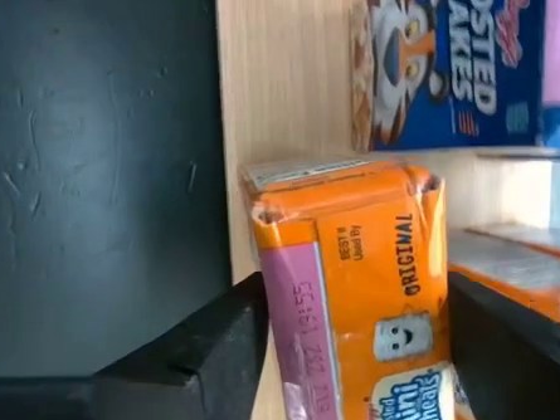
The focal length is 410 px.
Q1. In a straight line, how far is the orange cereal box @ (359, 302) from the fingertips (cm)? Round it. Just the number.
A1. 2

